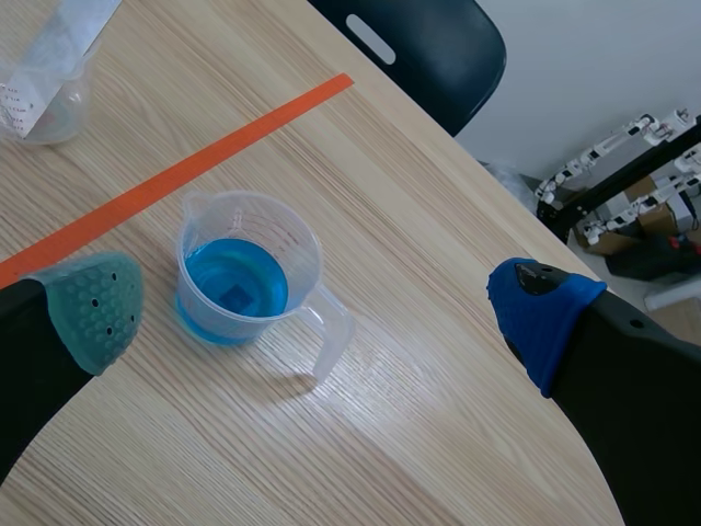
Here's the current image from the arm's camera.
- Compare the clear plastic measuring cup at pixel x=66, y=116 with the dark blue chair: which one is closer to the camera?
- The clear plastic measuring cup.
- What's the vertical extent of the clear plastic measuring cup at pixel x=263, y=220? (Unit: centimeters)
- 8.6 centimetres.
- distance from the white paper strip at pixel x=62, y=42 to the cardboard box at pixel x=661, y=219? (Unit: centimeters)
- 215.9 centimetres.
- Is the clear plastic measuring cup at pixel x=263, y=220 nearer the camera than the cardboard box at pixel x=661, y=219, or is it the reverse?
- The clear plastic measuring cup.
